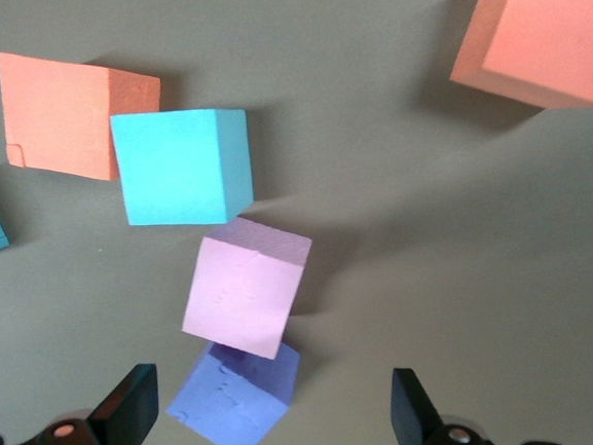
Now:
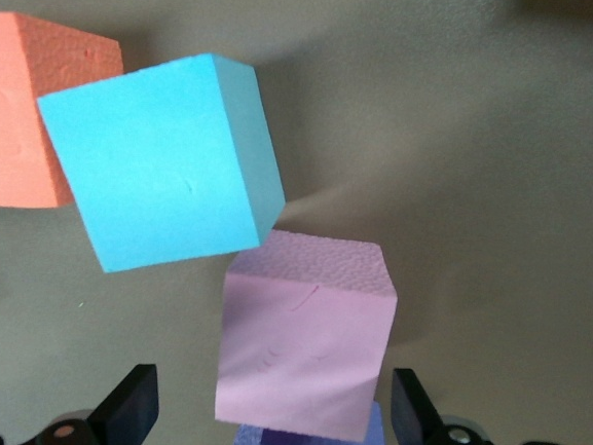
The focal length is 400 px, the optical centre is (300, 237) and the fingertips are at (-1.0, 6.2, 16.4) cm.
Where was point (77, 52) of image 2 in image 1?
[135, 87]
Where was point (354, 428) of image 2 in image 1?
[268, 349]
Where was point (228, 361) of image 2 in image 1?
[196, 292]
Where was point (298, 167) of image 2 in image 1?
[265, 178]
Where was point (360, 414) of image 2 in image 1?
[273, 340]
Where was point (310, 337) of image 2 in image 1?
[248, 284]
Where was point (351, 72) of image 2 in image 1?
[307, 123]
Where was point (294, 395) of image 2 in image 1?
[234, 321]
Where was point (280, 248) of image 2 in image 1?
[243, 229]
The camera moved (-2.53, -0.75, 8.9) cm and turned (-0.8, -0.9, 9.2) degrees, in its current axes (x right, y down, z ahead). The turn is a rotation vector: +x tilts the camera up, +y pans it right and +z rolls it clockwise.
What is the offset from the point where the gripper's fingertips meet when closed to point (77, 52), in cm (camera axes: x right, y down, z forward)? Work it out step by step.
Match in image 1: (135, 87)
Lens distortion: small
Without the rotation = (135, 87) rotated by (0.8, 0.9, -9.2) degrees = (119, 109)
Shift in y = 109 − 52 = 57 px
Pixels from centre = 109 − 237 = -128 px
Depth = (focal length × move down − pixels from centre × move ahead) ÷ shift = (400 × (-0.75) − (-128) × 8.9) ÷ 57 = (-300 − (-1139.2)) ÷ 57 = 839.2 ÷ 57 = 14.7 cm
Right of the camera = (x − centre x) × depth ÷ focal length = (77 − 300) × 14.7 ÷ 400 = -8.2 cm
Down from the camera = (y − centre y) × depth ÷ focal length = (52 − 237) × 14.7 ÷ 400 = -6.8 cm
Offset = (right, down, depth) − fingertips = (-8.2, -6.8, 14.7) − (-1.0, 6.2, 16.4) = (-7.2, -13.0, -1.7) cm
If I closed now, would that point be between the fingertips? no
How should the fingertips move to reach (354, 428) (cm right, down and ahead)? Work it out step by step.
Match in image 1: (268, 349)
Lens distortion: small
Without the rotation = (268, 349) rotated by (0.8, 0.9, -9.2) degrees = (292, 346)
Shift in y = 346 − 428 = -82 px
Pixels from centre = 346 − 237 = 109 px
Depth = (focal length × move down − pixels from centre × move ahead) ÷ shift = (400 × (-0.75) − 109 × 8.9) ÷ (-82) = (-300 − 970.1) ÷ (-82) = -1270.1 ÷ (-82) = 15.5 cm
Right of the camera = (x − centre x) × depth ÷ focal length = (354 − 300) × 15.5 ÷ 400 = 2.1 cm
Down from the camera = (y − centre y) × depth ÷ focal length = (428 − 237) × 15.5 ÷ 400 = 7.4 cm
Offset = (right, down, depth) − fingertips = (2.1, 7.4, 15.5) − (-1.0, 6.2, 16.4) = (3.1, 1.2, -0.9) cm
If I closed now, would that point be between the fingertips? maybe
